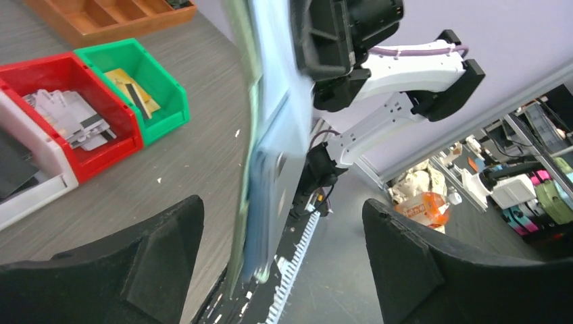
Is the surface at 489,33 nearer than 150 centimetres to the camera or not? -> yep
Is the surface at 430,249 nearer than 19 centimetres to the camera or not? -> yep
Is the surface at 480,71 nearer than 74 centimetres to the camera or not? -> yep
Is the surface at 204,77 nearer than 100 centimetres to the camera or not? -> yep
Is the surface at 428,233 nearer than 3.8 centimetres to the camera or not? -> nope
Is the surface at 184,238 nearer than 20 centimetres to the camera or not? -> yep
